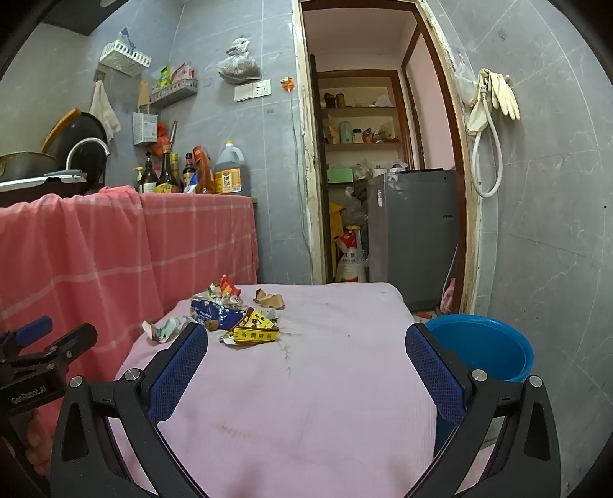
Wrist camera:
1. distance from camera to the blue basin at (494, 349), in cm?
38.8
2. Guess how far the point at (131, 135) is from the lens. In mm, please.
744
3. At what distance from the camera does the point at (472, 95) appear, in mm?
596
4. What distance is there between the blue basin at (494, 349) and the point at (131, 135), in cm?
148.5
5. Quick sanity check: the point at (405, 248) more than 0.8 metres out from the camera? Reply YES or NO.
YES.
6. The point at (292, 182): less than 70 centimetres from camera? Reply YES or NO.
NO.
